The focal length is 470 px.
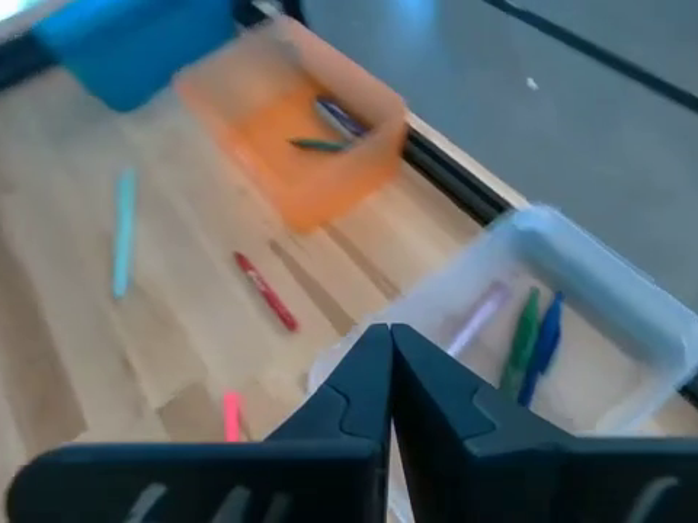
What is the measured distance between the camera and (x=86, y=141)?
49.1cm

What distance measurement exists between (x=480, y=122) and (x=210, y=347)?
149.6 cm

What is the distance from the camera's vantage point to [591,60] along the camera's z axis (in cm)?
171.3

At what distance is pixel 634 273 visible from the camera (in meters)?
0.27

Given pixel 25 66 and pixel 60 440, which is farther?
pixel 25 66

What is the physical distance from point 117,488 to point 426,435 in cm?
5.0

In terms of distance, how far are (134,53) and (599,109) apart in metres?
1.57

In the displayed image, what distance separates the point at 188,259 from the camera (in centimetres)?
39.2

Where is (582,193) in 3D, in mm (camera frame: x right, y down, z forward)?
(705, -204, 1419)

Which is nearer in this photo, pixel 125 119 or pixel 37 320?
pixel 37 320

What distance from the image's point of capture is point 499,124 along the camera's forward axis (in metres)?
1.61

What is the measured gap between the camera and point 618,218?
135.8cm

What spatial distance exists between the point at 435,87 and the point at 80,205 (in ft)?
5.04

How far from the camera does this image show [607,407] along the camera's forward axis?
0.930ft

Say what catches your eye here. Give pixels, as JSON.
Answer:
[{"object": "clear bin", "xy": [631, 314]}]

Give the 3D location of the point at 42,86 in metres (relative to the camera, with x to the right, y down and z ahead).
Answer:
(-0.363, -0.208, 0.555)

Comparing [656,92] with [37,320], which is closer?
[37,320]

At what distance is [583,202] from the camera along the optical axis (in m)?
1.40
